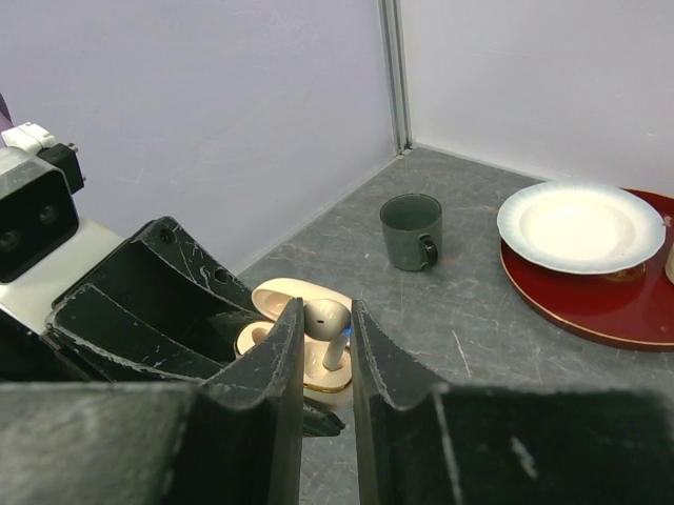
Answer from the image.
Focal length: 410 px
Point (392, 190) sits 80.7 centimetres from the camera.
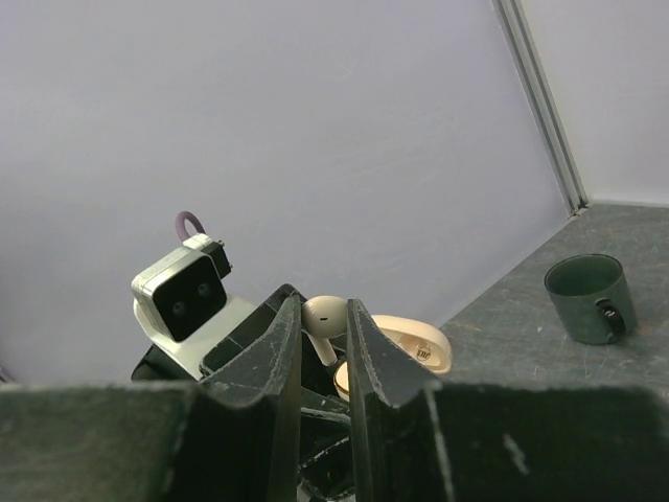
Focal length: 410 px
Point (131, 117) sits 57.1 centimetres from the camera.
